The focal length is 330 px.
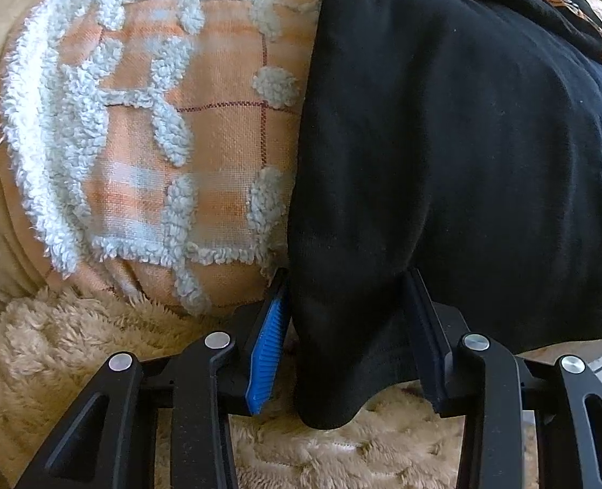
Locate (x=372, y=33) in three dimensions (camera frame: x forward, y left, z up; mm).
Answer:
(111, -27, 84)

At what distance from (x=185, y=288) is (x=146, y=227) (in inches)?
0.95

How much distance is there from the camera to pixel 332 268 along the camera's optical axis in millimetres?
101

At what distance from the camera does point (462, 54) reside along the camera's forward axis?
11.9cm

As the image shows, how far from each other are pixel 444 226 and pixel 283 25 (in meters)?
0.108

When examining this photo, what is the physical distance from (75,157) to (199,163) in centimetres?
5.1

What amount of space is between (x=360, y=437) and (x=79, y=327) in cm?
11.0

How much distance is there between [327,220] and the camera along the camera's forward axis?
0.102 meters

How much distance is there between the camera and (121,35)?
0.354ft

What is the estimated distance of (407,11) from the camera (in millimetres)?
116

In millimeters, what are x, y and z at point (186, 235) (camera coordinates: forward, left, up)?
(107, 39, 2)

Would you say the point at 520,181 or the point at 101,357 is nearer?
the point at 101,357

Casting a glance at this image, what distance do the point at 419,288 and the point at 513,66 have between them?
0.126 meters

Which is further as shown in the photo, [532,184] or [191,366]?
[532,184]

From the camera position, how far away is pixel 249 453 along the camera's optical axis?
0.101 meters

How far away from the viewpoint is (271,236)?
0.358 ft

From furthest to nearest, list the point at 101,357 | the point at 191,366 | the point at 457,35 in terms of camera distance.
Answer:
the point at 457,35 > the point at 101,357 > the point at 191,366

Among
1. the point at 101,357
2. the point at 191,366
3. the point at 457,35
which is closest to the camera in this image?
the point at 191,366

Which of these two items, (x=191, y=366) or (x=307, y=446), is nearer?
(x=191, y=366)

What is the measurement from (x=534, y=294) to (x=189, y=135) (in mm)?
154

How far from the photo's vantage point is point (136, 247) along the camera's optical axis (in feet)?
0.342

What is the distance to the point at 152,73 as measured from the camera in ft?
0.352

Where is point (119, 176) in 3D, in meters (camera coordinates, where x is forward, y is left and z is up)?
(0.103, 0.065, 0.022)
